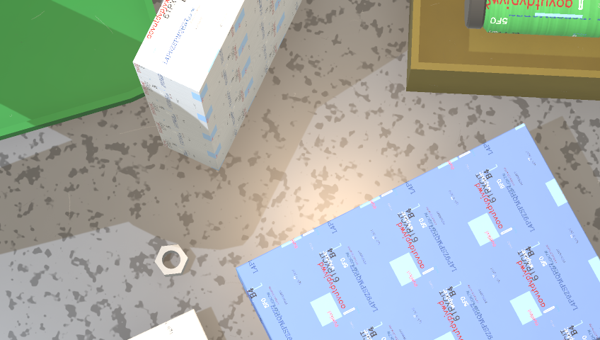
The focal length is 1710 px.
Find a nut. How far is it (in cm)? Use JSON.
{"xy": [168, 251], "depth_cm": 151.2}
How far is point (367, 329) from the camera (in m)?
1.46
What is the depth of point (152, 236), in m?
1.53
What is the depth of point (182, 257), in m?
1.51
